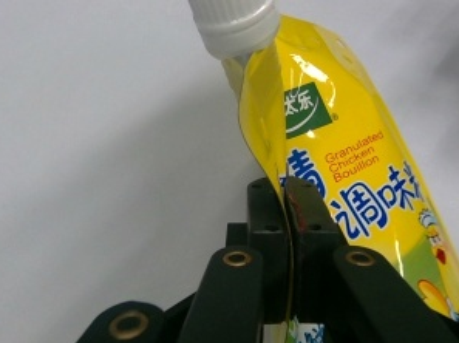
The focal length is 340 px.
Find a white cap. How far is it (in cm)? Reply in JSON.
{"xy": [237, 23], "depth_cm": 8.6}
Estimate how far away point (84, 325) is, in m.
0.142
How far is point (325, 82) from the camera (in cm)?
13.0
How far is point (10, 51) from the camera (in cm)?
18.4
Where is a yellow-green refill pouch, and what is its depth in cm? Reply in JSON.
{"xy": [322, 135], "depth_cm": 12.3}
